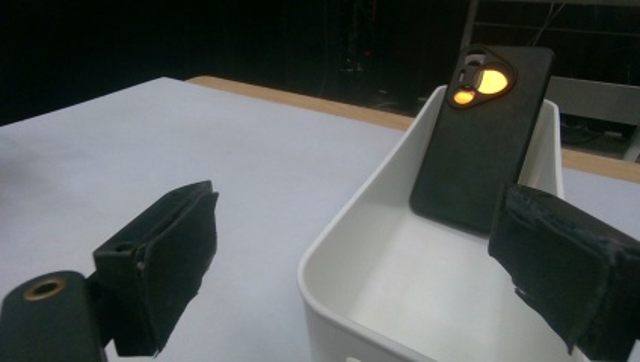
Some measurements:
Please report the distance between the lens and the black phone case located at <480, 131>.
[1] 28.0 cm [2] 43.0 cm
1
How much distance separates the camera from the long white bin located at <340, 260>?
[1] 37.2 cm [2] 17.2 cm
2
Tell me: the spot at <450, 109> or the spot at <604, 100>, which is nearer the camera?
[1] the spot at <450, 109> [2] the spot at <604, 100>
1
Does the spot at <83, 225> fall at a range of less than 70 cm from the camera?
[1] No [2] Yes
2
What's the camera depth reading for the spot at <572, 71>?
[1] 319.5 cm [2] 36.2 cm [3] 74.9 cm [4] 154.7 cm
4
